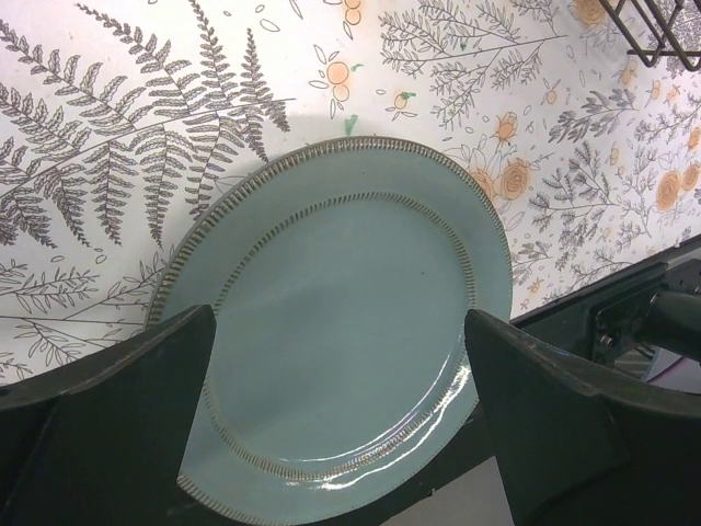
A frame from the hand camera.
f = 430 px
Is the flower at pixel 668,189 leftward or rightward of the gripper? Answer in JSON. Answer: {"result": "right"}
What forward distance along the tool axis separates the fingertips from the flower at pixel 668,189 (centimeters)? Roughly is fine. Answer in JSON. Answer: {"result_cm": 25}
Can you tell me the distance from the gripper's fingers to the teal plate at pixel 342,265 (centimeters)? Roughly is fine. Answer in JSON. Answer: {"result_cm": 8}
